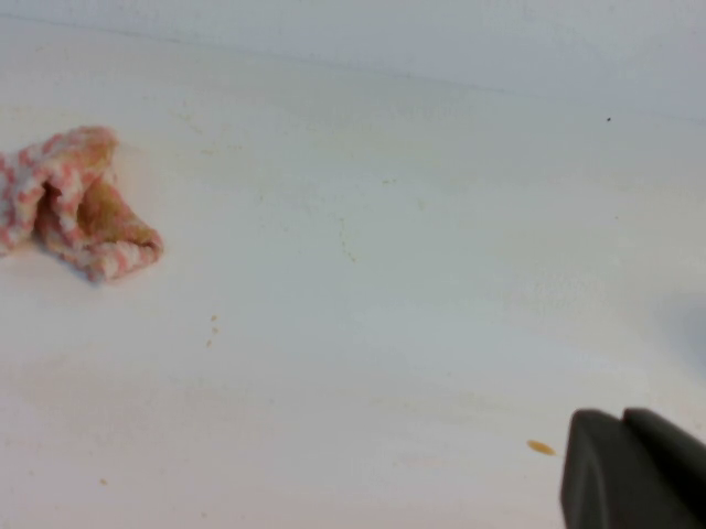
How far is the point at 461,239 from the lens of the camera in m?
0.381

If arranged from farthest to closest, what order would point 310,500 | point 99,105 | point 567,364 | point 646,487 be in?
point 99,105 > point 567,364 > point 310,500 > point 646,487

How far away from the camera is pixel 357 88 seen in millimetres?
498

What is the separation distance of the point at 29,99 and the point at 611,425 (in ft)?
1.397

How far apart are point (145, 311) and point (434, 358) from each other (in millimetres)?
136

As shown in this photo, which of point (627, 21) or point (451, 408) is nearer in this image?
point (451, 408)

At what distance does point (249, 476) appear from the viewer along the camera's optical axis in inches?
10.10

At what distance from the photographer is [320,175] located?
0.409 metres

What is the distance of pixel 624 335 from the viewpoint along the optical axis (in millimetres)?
341

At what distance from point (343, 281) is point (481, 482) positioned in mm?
122

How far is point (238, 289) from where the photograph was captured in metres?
0.328

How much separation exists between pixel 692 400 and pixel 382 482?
0.522 feet

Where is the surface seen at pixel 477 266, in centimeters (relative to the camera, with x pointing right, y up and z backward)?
(7.3, 0.3, -36.6)

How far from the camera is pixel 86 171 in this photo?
1.130 ft

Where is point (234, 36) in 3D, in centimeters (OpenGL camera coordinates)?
(-8.4, 18.2, -51.6)

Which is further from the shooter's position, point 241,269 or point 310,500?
point 241,269

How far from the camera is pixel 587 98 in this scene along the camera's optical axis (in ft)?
1.750

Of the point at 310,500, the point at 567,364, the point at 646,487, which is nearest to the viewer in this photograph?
the point at 646,487

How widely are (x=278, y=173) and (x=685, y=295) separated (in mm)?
242

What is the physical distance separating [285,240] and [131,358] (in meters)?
0.107

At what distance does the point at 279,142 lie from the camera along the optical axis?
431mm

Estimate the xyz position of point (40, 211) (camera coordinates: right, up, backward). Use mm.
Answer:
(-152, 31, -336)

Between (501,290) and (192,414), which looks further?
(501,290)
